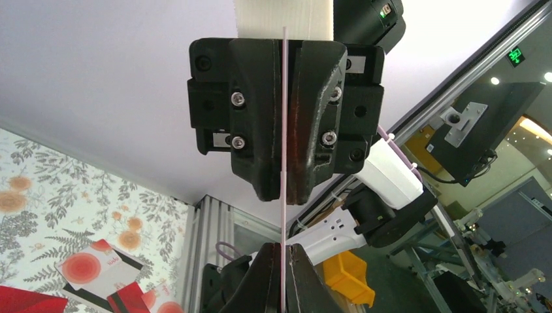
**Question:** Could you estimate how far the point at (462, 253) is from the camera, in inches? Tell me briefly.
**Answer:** Roughly 24.2 inches from the viewpoint.

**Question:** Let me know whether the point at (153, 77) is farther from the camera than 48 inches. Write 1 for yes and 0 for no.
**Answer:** 0

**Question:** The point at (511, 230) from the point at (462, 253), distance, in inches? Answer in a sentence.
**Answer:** That's roughly 130.1 inches.

